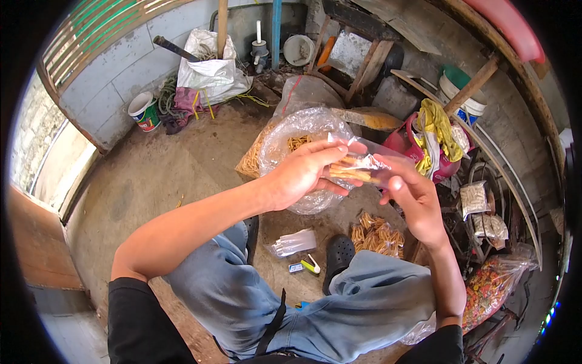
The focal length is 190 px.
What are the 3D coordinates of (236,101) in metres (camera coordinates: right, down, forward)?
(-0.331, -0.505, 0.957)

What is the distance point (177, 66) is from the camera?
777mm

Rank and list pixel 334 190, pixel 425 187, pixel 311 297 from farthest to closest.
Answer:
pixel 311 297
pixel 334 190
pixel 425 187

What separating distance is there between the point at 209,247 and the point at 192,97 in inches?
34.54

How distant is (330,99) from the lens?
2.723 feet

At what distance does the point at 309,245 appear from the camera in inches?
28.76

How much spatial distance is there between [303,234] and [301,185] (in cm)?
55.7

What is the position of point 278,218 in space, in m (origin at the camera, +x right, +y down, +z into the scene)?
(-0.065, 0.123, 0.776)

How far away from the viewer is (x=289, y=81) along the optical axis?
0.820 meters

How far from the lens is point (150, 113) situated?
0.758 m

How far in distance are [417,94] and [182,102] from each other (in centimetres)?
130.7

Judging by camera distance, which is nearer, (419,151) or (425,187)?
(425,187)

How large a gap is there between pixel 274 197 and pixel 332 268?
0.565 meters

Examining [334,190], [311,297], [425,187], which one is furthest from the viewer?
[311,297]

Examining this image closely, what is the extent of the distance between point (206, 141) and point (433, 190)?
0.950m

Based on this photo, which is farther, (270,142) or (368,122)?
(368,122)

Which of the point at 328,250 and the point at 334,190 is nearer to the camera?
the point at 334,190

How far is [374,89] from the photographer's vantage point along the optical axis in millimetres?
1203

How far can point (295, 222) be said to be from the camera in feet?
2.570

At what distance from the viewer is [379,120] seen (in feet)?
2.302

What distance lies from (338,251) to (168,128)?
1068mm

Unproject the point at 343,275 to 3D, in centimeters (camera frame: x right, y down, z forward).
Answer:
(17.4, 30.3, 58.9)

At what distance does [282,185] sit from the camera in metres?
0.209
